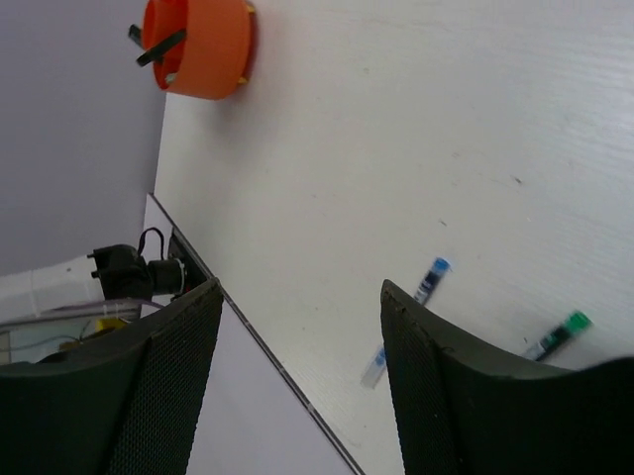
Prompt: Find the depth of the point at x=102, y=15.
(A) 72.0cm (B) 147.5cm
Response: (A) 72.0cm

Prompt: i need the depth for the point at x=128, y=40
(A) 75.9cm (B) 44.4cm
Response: (A) 75.9cm

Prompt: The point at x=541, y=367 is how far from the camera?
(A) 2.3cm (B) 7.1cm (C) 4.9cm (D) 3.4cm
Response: (B) 7.1cm

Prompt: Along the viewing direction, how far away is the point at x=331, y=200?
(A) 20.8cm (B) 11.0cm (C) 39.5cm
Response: (C) 39.5cm

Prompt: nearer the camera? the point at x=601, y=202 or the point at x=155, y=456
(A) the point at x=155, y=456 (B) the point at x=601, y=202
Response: (A) the point at x=155, y=456

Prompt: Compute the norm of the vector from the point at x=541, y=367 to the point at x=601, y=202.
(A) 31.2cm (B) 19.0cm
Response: (B) 19.0cm

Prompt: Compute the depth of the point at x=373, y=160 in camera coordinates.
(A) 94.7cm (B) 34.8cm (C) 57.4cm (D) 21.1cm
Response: (B) 34.8cm

